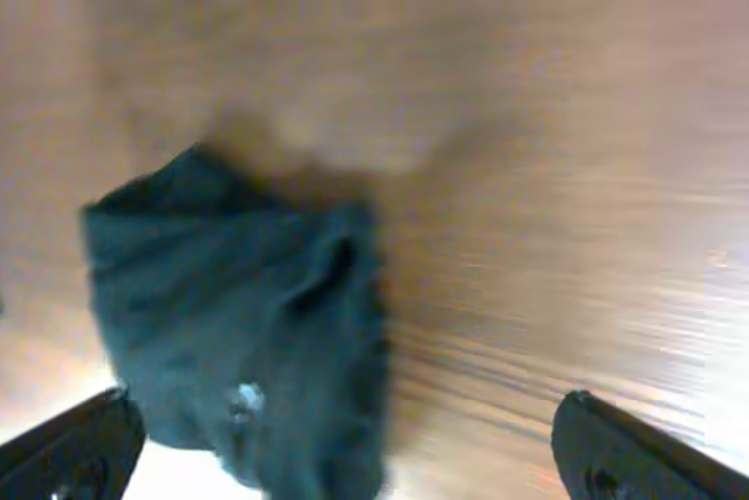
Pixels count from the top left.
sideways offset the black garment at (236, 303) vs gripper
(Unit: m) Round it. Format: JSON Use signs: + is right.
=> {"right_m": -0.05}
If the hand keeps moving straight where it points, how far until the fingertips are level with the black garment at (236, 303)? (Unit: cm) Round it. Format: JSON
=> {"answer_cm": 9}
